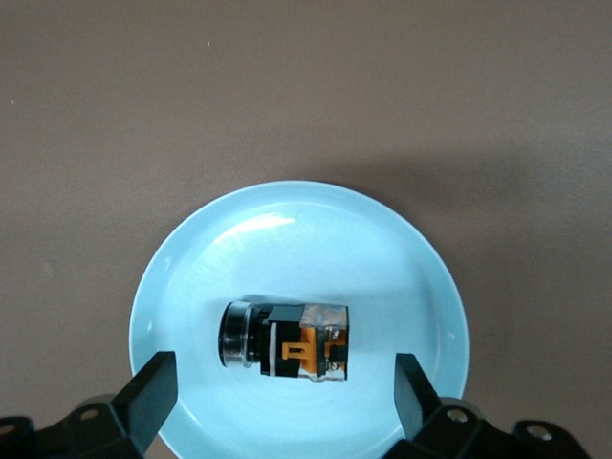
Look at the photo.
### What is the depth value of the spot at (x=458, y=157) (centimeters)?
Close to 20.3 cm.

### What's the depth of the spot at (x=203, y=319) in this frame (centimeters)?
I'd estimate 21.3 cm.

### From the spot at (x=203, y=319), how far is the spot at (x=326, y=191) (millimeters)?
Estimated: 102 mm.

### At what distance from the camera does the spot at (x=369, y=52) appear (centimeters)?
Estimated at 20.1 cm.

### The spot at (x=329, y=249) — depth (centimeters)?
Approximately 20.3 cm.

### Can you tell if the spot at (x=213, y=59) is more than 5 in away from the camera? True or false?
true

